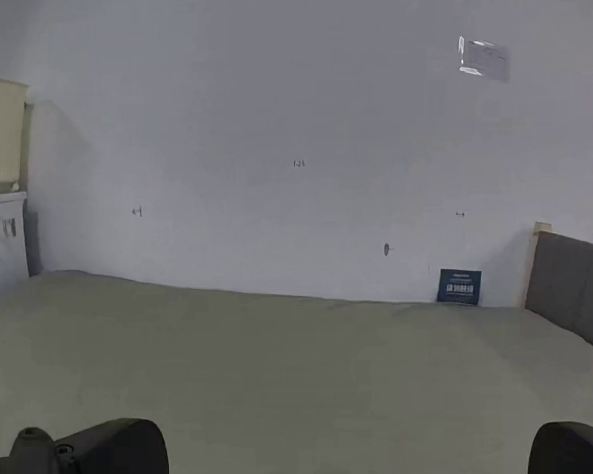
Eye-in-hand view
Guess how far the spot at (223,275) is from the lens. Give it in metres.
Answer:
1.221 metres.
Compute the depth of the spot at (231,15) in camera coordinates. Give it in metres.
Answer:
1.088 metres.
What's the camera's distance to the spot at (325,102), in metres?
Answer:
1.107 metres.
If I'm looking through this camera, how far away is the spot at (274,140), in metres?
Answer:
1.141 metres.
